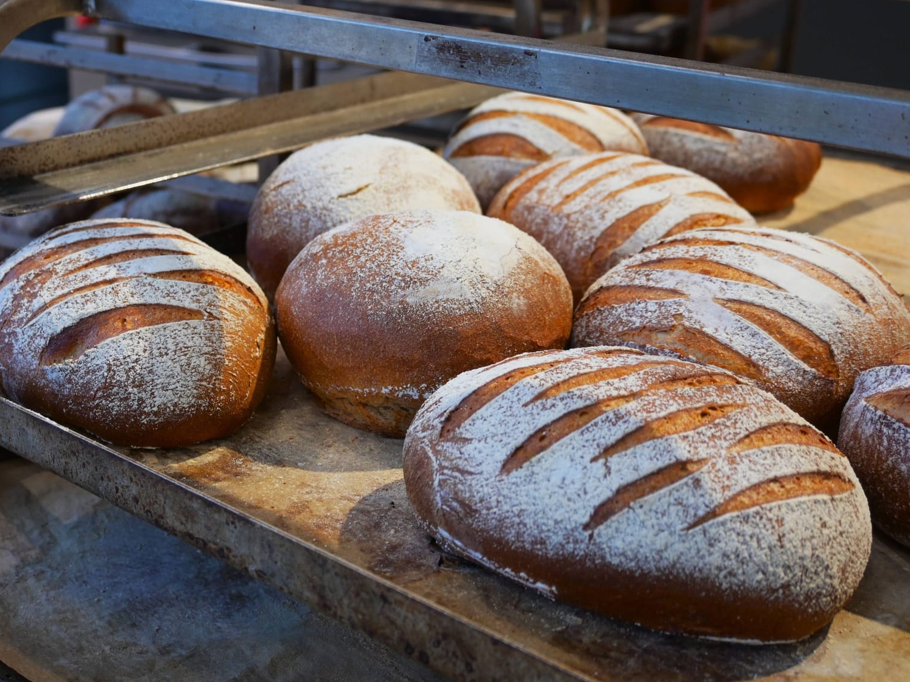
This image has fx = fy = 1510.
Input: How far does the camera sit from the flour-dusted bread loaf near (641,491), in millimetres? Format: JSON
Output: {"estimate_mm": 777}
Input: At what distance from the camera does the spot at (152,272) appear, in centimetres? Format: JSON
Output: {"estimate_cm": 94.4}
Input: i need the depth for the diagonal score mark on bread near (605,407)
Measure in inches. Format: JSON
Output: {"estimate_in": 31.8}
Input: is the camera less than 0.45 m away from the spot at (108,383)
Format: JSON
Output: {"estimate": false}
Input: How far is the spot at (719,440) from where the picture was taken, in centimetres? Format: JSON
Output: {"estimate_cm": 79.4}
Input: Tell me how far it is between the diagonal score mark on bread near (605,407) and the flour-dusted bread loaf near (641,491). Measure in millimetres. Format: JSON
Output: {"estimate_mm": 52}
